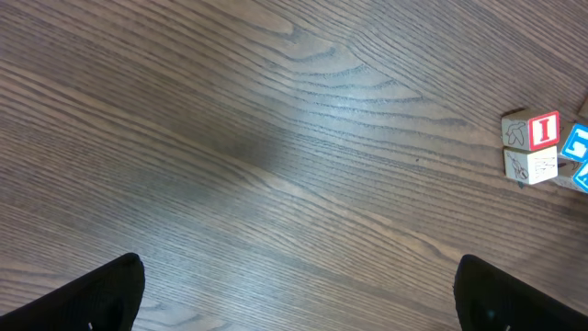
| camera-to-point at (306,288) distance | 12.1 in |
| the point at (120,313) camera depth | 3.2 in |
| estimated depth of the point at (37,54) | 8.9 in |
